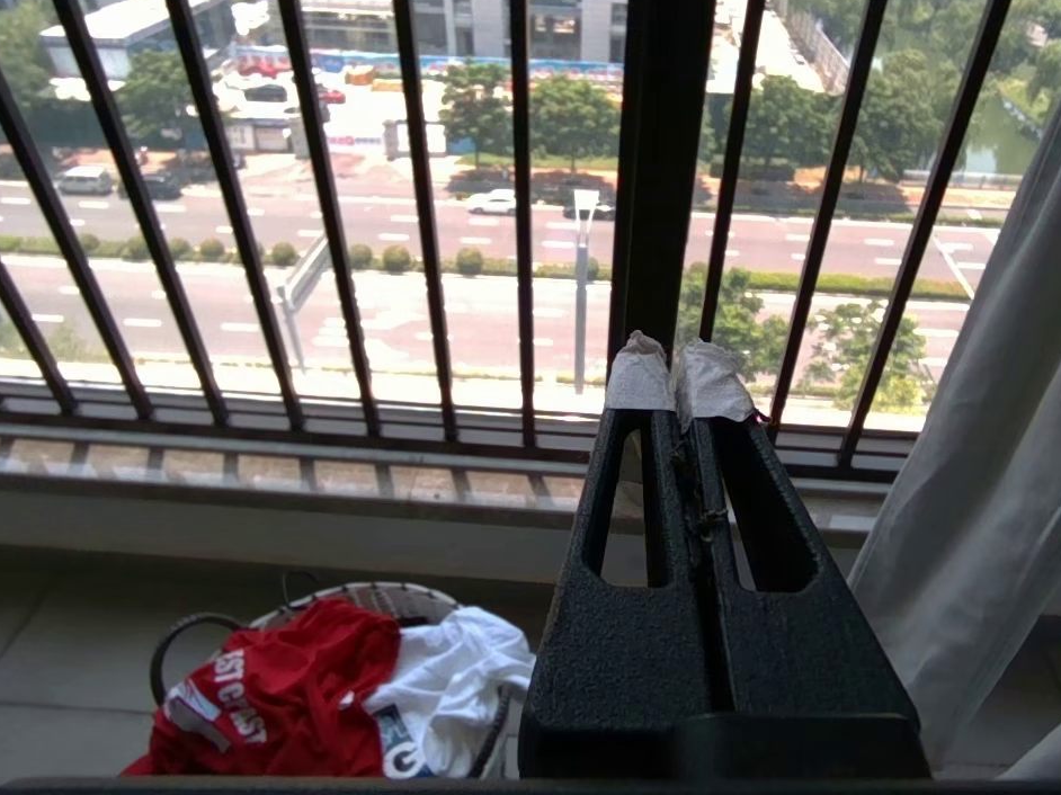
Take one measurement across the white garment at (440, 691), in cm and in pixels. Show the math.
Actual size ≈ 15.5 cm
Opposite edges: (410, 734), (496, 616)
Apparent size = √((496 - 410)² + (734 - 616)²) = 146 px
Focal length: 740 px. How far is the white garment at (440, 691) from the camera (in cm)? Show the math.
Distance = focal length × actual size / apparent size = 740 × 15.5 / 146 = 78.6 cm
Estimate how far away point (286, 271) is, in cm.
103.6
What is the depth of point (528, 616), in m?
1.266
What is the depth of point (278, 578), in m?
1.298
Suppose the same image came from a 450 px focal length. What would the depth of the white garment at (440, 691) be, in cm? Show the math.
Distance = focal length × actual size / apparent size = 450 × 15.5 / 146 = 47.8 cm
